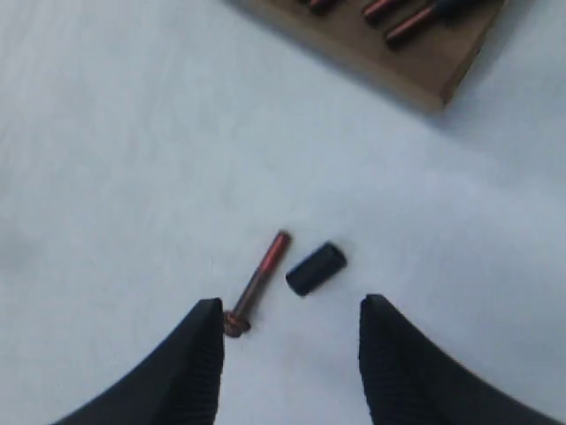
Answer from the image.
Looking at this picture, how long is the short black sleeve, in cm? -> 3.8 cm.
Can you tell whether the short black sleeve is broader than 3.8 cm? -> No.
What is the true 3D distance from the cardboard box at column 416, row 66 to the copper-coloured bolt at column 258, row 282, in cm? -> 15.5 cm.
